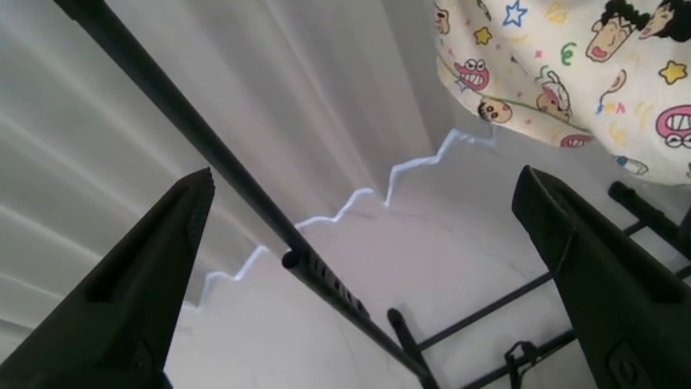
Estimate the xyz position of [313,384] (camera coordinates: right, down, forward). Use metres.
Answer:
(-0.090, 0.533, 1.112)

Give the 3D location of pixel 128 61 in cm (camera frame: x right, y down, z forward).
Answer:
(-13.0, -8.0, 23.1)

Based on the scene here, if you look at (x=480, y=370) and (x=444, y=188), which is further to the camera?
(x=444, y=188)

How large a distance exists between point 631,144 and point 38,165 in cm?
113.9

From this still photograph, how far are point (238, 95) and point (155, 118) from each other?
0.671 ft

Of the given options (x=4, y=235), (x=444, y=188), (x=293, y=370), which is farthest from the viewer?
(x=444, y=188)

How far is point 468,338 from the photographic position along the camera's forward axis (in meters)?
1.037

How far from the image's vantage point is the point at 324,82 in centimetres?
104.4

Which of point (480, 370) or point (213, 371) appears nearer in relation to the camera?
point (480, 370)

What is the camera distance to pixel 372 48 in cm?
103.5

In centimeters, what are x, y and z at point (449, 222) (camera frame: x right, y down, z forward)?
(32.0, 8.7, 124.4)

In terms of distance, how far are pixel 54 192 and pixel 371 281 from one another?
0.888 metres

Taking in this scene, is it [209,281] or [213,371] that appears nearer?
[213,371]

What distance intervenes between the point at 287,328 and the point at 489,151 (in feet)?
2.857

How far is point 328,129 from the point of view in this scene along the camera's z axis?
116.7 centimetres

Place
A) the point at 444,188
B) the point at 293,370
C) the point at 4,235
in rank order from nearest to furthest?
the point at 4,235, the point at 293,370, the point at 444,188

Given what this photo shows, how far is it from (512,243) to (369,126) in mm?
535

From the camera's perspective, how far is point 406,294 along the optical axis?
3.821ft

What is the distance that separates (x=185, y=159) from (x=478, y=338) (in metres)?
0.891

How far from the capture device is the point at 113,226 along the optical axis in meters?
1.089

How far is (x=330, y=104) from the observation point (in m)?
1.096

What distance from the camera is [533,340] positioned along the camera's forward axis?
0.984 m

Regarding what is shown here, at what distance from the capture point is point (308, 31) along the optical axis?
93.4 cm
